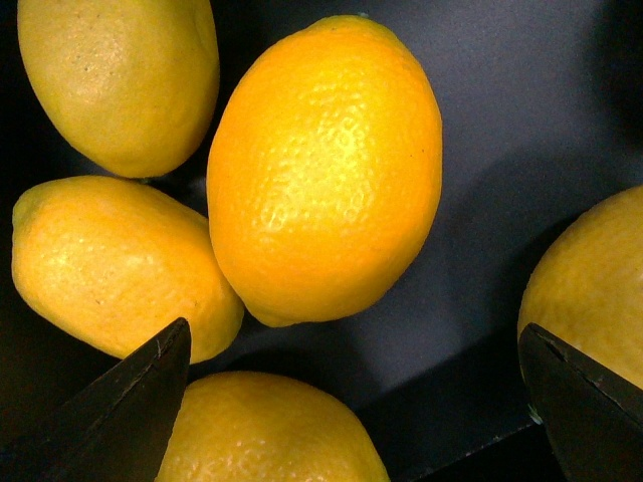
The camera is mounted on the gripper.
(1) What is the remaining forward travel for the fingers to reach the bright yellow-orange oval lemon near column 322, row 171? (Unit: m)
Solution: 0.008 m
